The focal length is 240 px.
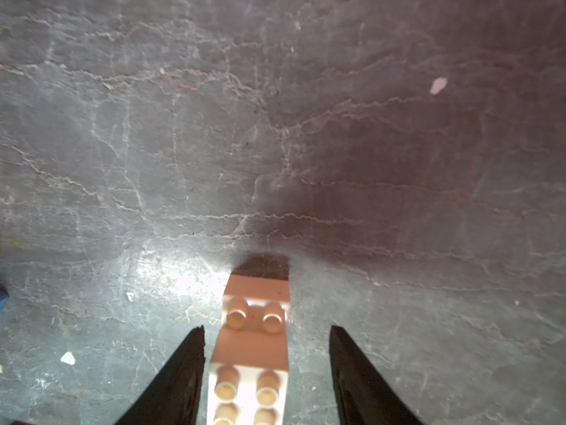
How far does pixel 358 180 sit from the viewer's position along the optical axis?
0.118m

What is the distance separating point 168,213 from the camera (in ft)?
0.388

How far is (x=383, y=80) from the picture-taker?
0.109 metres

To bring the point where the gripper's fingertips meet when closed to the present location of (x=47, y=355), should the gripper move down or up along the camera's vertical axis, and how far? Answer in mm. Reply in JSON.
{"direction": "down", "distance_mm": 32}

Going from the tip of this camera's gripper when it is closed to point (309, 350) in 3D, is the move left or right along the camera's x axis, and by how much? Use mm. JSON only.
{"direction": "right", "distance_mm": 22}

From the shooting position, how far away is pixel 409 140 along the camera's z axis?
0.115 m

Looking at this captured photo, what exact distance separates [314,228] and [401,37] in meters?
0.087

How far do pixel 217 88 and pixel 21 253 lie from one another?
0.136 m

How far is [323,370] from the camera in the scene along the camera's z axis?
0.464 feet

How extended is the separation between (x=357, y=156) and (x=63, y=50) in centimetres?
14.4

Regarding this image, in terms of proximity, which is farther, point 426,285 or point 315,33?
point 426,285

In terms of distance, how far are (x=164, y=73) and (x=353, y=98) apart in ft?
0.286

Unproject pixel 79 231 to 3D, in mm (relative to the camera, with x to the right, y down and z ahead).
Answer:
(-109, 10, 119)

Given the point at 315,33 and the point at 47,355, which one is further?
the point at 47,355

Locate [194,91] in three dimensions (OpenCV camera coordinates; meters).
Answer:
(-0.041, -0.052, 0.107)

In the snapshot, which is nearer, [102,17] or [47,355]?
[102,17]

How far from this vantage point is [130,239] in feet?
0.395

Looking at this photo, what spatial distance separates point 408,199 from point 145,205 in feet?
0.430

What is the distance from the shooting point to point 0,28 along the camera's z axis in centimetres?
9.7

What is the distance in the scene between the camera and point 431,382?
14.5 cm

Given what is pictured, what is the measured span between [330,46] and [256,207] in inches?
2.96

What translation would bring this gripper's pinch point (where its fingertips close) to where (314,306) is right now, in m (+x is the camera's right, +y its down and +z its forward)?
(0.024, -0.002, 0.037)

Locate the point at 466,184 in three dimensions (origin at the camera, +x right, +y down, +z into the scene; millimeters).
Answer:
(87, -12, 121)

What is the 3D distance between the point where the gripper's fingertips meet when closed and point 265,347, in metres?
0.009

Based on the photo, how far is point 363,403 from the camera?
70mm
